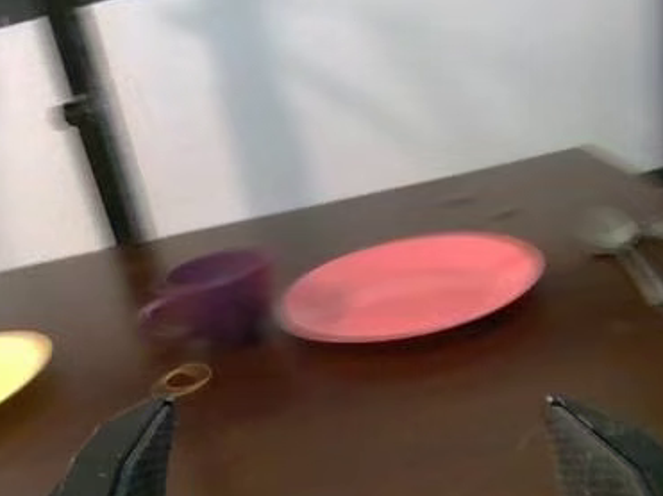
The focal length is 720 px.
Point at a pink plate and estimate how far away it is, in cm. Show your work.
Position in the image: (417, 286)
Endpoints: (279, 314), (542, 261)
Apparent size = sqrt((542 - 279)^2 + (314 - 261)^2) = 268 px
Physical size: about 19.3 cm
Distance = focal length * physical size / apparent size = 720 * 19.3 / 268 = 51.9 cm
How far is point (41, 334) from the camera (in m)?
0.668
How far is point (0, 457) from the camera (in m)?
0.454
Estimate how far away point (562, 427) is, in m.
0.104
